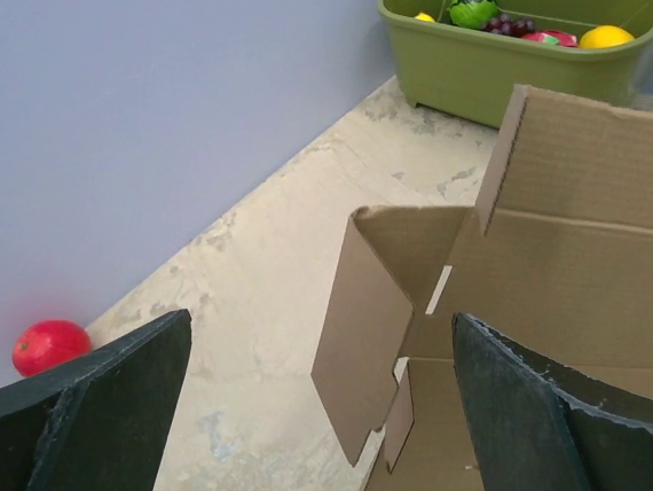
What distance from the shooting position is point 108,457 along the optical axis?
9.7cm

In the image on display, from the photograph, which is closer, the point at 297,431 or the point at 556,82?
the point at 297,431

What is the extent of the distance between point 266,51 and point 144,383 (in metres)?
0.60

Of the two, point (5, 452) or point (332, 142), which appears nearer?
point (5, 452)

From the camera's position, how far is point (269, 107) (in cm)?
67.3

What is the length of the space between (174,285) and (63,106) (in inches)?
10.14

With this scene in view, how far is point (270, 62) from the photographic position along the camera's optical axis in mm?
642

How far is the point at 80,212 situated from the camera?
1.795 ft

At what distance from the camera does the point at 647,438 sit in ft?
0.17

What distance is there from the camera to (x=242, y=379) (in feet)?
1.68

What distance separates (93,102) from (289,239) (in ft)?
0.94

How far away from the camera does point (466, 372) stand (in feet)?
0.42

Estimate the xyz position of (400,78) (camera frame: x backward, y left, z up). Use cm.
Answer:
(-72.4, -12.1, 27.2)

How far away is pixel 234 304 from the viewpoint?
1.910 feet

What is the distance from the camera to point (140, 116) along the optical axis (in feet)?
1.79

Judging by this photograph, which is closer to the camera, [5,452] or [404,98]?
[5,452]

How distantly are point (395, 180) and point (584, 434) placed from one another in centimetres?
60.6

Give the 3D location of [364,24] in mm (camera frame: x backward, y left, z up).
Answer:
(-734, -64, 364)

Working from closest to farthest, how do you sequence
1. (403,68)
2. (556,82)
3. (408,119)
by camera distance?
(556,82) < (403,68) < (408,119)

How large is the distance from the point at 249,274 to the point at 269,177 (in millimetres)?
191

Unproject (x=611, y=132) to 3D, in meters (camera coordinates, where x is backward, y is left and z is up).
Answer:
(-0.166, -0.109, 0.043)

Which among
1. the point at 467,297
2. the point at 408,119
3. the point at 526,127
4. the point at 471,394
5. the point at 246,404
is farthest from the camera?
the point at 408,119

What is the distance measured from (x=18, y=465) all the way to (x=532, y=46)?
0.59 metres
